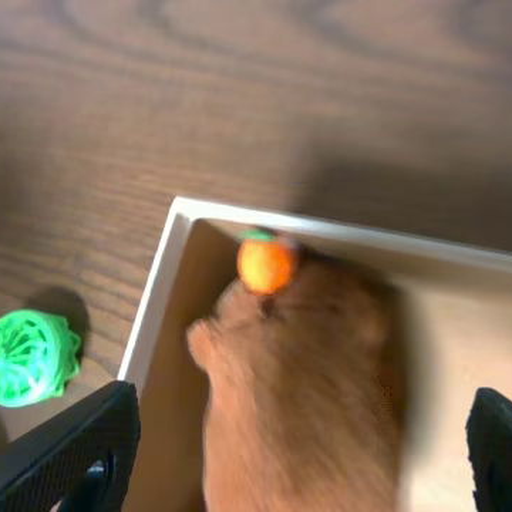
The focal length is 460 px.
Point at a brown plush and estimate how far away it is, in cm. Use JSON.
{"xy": [299, 428], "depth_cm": 14.3}
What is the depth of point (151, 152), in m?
0.289
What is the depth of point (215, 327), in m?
0.167
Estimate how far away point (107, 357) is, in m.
0.266
